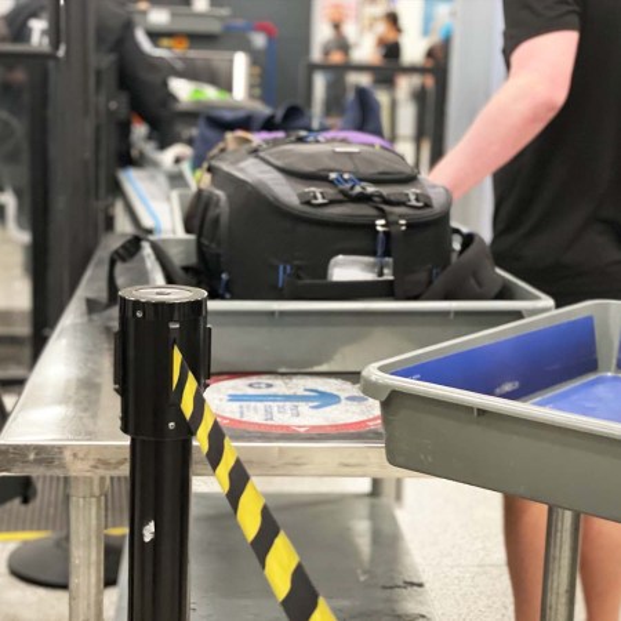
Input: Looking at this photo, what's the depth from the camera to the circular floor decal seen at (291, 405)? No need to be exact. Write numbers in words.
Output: two hundred thirteen centimetres
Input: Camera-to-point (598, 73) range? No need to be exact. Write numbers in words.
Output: two hundred forty-seven centimetres
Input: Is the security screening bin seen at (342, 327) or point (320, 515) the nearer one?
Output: the security screening bin seen at (342, 327)
